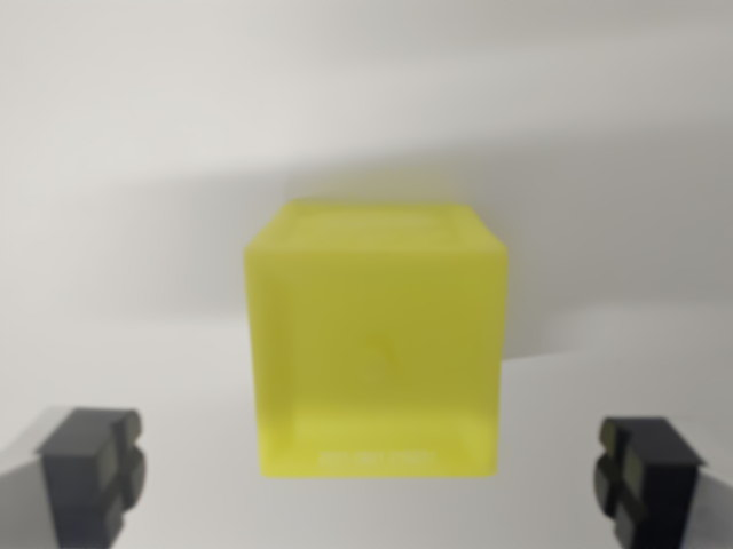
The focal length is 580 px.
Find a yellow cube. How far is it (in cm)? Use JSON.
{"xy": [375, 300], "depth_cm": 11.9}
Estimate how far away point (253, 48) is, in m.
0.156
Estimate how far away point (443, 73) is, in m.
0.158
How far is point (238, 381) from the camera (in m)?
0.185
